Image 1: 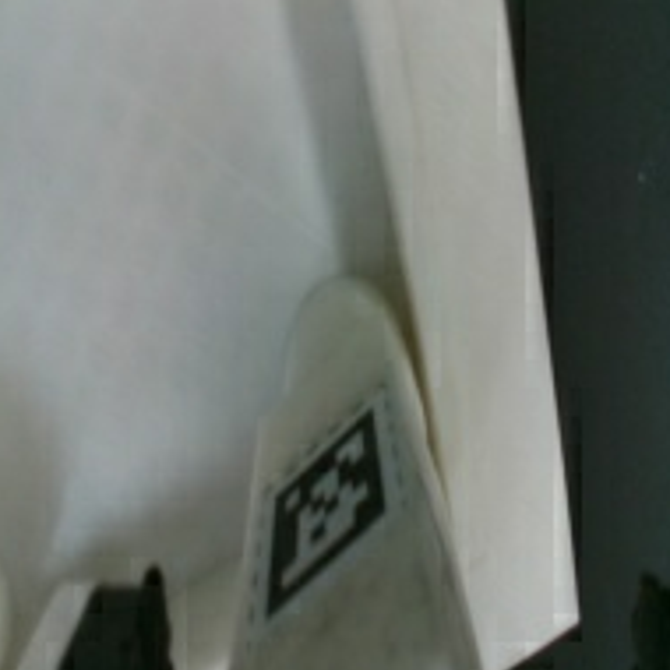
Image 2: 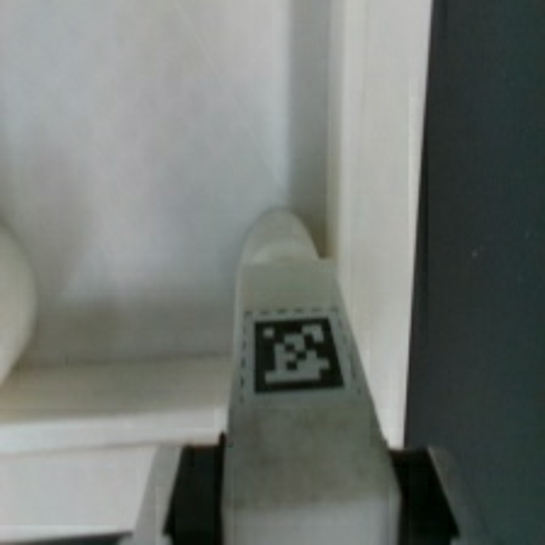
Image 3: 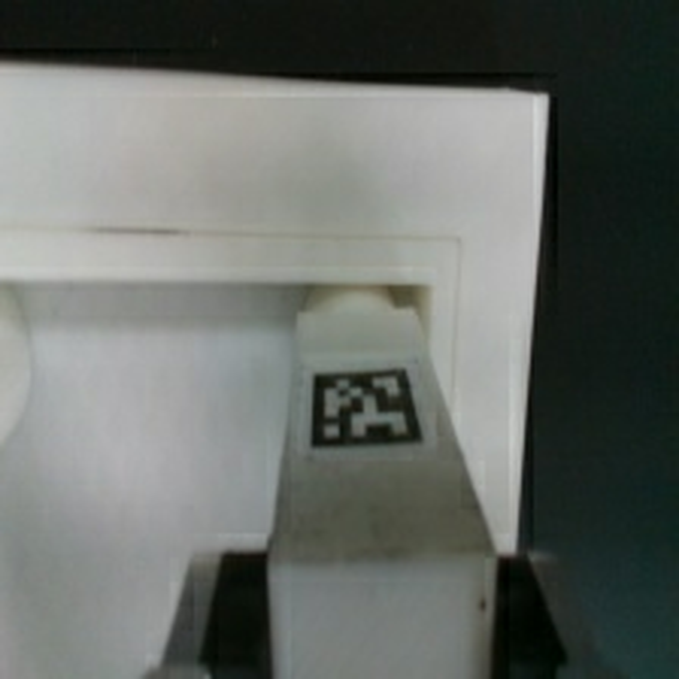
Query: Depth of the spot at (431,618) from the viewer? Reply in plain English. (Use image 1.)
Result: 6.5 cm from the camera.
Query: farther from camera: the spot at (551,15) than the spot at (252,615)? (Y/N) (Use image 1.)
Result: Y
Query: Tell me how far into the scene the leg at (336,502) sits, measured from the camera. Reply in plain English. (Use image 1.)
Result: It's about 9.0 cm away.
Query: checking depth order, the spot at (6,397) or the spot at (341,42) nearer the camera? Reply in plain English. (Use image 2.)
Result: The spot at (341,42), by the look of it.
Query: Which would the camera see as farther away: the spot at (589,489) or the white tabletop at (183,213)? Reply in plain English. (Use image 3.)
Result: The spot at (589,489), it's more distant.
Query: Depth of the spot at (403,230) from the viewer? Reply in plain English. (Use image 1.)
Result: I'd say 11.7 cm.
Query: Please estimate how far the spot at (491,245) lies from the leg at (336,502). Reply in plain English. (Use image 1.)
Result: Roughly 5.1 cm.
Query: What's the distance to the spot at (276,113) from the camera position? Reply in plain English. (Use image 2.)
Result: Close to 15.2 cm.
